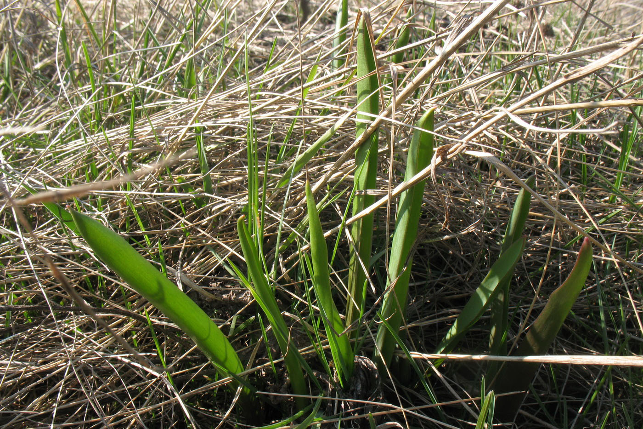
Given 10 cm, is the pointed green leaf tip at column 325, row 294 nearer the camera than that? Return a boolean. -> False
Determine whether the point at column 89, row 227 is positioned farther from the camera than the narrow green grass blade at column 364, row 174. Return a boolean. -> False
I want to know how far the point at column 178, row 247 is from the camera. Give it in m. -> 0.417 m
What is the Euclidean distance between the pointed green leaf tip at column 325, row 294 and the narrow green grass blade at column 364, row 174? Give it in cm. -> 7.0 cm
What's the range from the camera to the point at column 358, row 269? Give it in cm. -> 34.1 cm
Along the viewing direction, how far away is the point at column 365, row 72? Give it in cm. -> 31.3 cm
